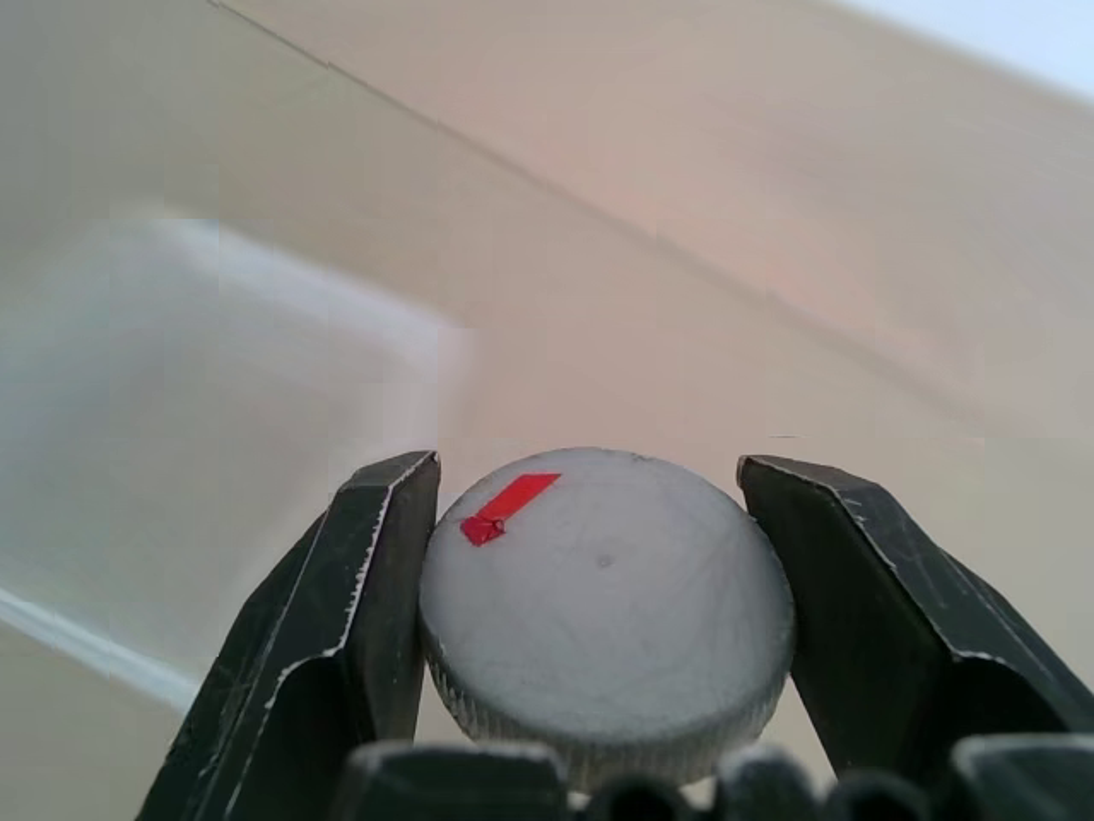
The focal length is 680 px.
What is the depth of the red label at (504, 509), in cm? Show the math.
Actual size ≈ 1.4 cm
Endpoints: (468, 539), (548, 474)
Size in the image = √((548 − 468)² + (539 − 474)²) = 103 px
Depth = focal length × actual size ÷ size in the image = 680 × 1.4 ÷ 103 = 9.2 cm
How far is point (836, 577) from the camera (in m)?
0.072
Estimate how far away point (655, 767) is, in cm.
6.6
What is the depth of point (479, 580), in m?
0.080
